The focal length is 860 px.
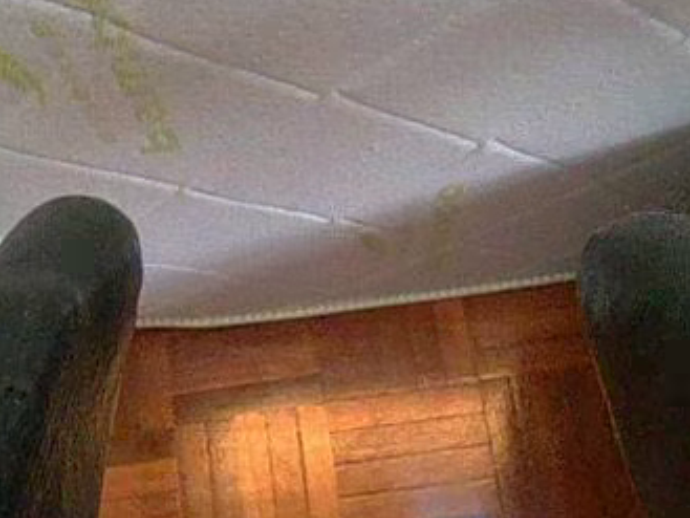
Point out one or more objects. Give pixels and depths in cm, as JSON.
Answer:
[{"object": "parquet floor", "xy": [340, 479], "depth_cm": 69.5}]

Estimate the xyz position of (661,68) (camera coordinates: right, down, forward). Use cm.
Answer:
(14.0, -8.5, 37.4)

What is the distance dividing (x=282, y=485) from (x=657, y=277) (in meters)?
0.638

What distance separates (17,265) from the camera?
0.080 m

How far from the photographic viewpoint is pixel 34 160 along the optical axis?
1.225 ft

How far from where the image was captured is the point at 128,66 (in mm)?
308

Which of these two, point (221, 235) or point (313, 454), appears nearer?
point (221, 235)

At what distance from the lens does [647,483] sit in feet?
0.300

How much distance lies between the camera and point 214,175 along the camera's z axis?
1.365 feet

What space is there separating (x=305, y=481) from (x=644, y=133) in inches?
15.74

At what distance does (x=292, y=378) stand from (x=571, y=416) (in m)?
0.228

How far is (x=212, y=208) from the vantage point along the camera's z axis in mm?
461

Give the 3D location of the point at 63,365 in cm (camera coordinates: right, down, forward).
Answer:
(-2.3, 0.9, 7.0)

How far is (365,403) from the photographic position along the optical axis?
0.711 meters

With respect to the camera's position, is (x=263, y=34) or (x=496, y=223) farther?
(x=496, y=223)

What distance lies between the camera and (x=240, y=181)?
430mm

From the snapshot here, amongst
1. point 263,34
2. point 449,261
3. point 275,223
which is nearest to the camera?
point 263,34

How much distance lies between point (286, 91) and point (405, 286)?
35.7cm
